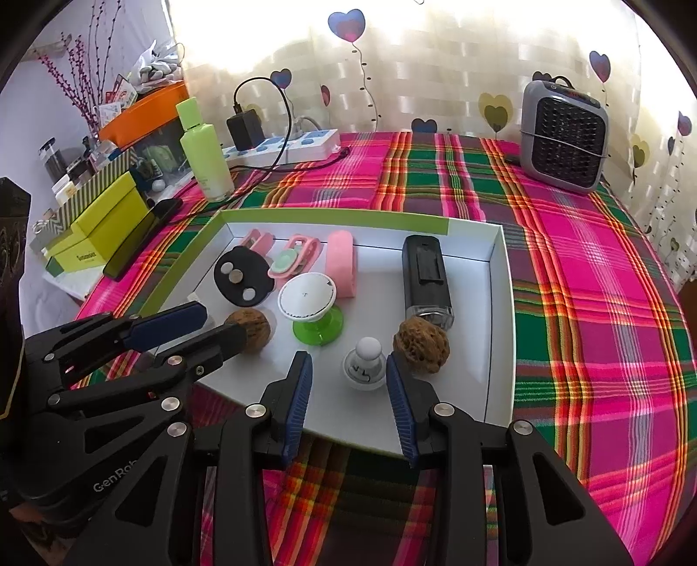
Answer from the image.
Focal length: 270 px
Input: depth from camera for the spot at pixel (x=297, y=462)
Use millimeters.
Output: 119 mm
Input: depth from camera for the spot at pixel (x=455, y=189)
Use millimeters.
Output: 245 mm
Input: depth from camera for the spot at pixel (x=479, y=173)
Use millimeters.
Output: 270 mm
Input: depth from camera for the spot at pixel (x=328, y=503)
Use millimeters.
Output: 103 mm
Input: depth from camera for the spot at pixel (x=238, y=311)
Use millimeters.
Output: 160 mm
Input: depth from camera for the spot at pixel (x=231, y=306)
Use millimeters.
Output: 194 mm
